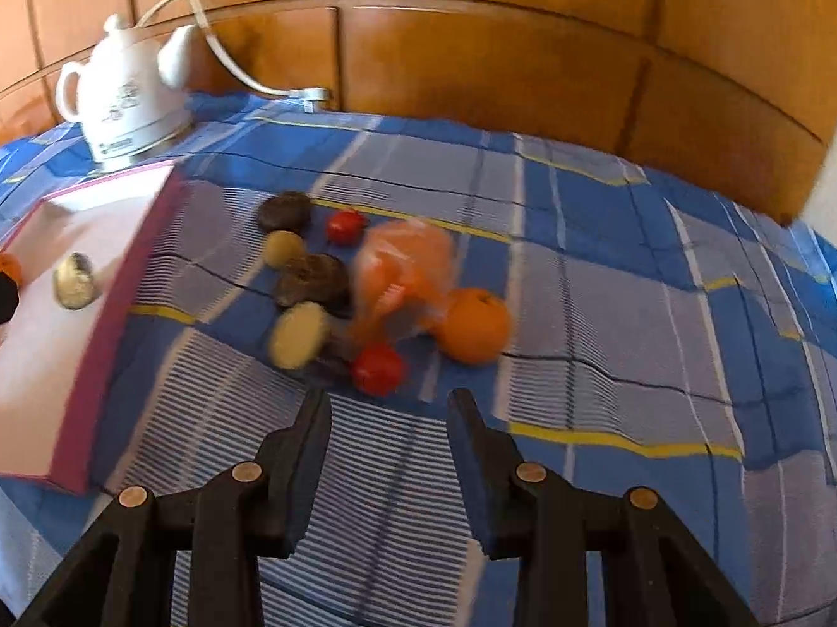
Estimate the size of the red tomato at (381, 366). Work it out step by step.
Physical size ≈ 2.6 cm
Edges: (359, 389), (396, 352)
Size in the image = sqrt((396 - 359)^2 + (389 - 352)^2) = 52 px
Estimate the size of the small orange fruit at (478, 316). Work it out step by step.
Physical size ≈ 4.0 cm
Edges: (456, 360), (491, 292)
Size in the image = sqrt((491 - 456)^2 + (360 - 292)^2) = 76 px
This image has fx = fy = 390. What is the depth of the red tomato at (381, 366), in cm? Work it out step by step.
Distance = focal length * physical size / size in the image = 390 * 2.6 / 52 = 19.5 cm
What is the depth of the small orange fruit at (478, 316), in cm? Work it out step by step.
Distance = focal length * physical size / size in the image = 390 * 4.0 / 76 = 20.5 cm
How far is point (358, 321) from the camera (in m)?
0.205
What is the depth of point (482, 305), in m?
0.195
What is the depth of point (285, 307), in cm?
21.9
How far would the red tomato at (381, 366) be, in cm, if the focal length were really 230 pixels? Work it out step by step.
Distance = focal length * physical size / size in the image = 230 * 2.6 / 52 = 11.5 cm
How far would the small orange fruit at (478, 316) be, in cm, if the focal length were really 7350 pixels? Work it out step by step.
Distance = focal length * physical size / size in the image = 7350 * 4.0 / 76 = 386.8 cm
